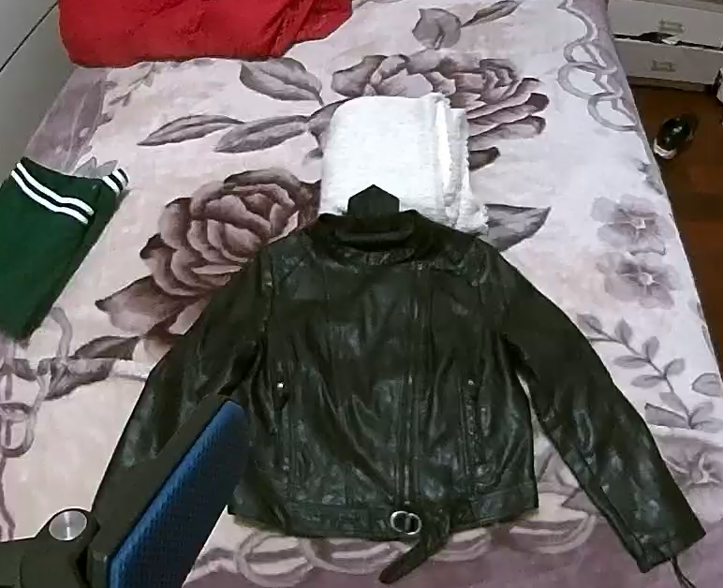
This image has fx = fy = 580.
The distance from the camera to the black leather jacket @ (x=392, y=375) is 0.78 meters.
The nightstand @ (x=671, y=10) lies at roughly 1.41 meters from the camera.
From where the picture was taken, the flowered bed blanket @ (x=615, y=273) is about 0.86 meters away.
The scene depth at point (x=389, y=26) is 1.27 meters.
From the lens, point (x=542, y=263) is about 0.89 meters away.
The vector from the black leather jacket @ (x=392, y=375) to the nightstand @ (x=671, y=10) has a length of 1.45 meters.
